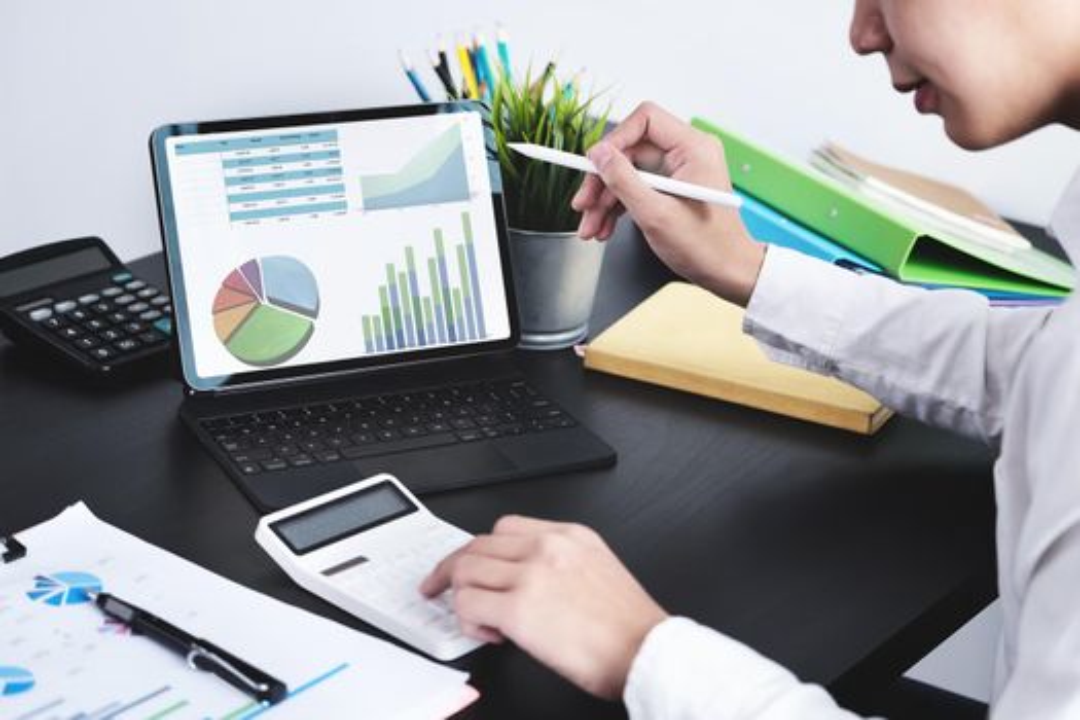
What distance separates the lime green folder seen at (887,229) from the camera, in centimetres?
166.5 centimetres
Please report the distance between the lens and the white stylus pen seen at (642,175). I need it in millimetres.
1473 millimetres
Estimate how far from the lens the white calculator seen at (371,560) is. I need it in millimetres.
1271 millimetres
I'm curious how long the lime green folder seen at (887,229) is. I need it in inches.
12.2 inches
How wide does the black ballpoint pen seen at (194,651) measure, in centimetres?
1.4 centimetres
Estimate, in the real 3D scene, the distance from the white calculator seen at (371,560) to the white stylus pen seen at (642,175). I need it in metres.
0.354 metres
